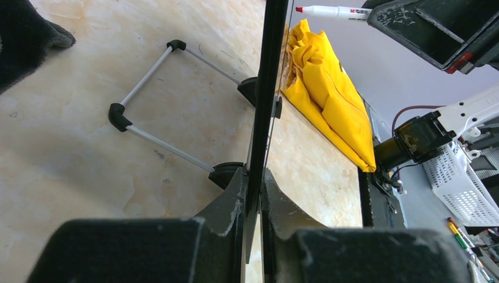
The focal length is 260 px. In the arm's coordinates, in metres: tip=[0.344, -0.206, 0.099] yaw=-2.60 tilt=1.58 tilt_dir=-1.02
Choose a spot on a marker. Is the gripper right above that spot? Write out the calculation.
Marker: at (345, 13)
Where the gripper would land: (187, 224)
Gap right in the image ≈ 0.035 m
Gap up in the image ≈ 0.125 m
Image right, in the arm's axes = (cos(yaw), sin(yaw)) = (cos(-2.60), sin(-2.60)) = (-0.857, -0.516)
Image up, in the arm's axes = (-sin(yaw), cos(yaw)) = (0.516, -0.857)
Move = gap right × image right + gap up × image up = 0.035 × (-0.857, -0.516) + 0.125 × (0.516, -0.857) = (0.035, -0.125) m
Target = tip + move = (0.344, -0.206) + (0.035, -0.125) = (0.379, -0.331) m
Length of the move = √(0.035² + (-0.125)²) = 0.130 m
Lined up (within 0.02 m)? 0.130 ≥ 0.02, so no
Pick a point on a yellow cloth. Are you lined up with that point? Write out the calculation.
Yellow cloth: at (321, 94)
Where the gripper would land: (187, 224)
Gap right in the image ≈ 0.185 m
Gap up in the image ≈ 0.268 m
Image right, in the arm's axes = (cos(yaw), sin(yaw)) = (cos(-2.60), sin(-2.60)) = (-0.857, -0.516)
Image up, in the arm's axes = (-sin(yaw), cos(yaw)) = (0.516, -0.857)
Move = gap right × image right + gap up × image up = 0.185 × (-0.857, -0.516) + 0.268 × (0.516, -0.857) = (-0.020, -0.325) m
Target = tip + move = (0.344, -0.206) + (-0.020, -0.325) = (0.324, -0.531) m
Length of the move = √((-0.020)² + (-0.325)²) = 0.326 m
Lined up (within 0.02 m)? 0.326 ≥ 0.02, so no
